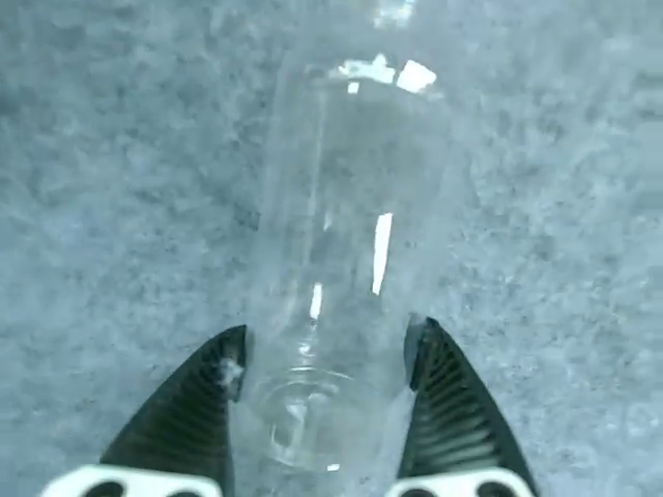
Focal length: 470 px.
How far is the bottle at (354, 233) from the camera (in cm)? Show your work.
True size ≈ 4.7 cm
Edge pixels: (260, 221), (425, 242)
Size in pixels = sqrt((425 - 260)^2 + (242 - 221)^2) = 166 px
Depth = focal length * true size / size in pixels = 470 * 4.7 / 166 = 13.3 cm
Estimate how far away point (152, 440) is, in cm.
8.1
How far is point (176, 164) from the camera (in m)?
0.122
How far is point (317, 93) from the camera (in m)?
0.121
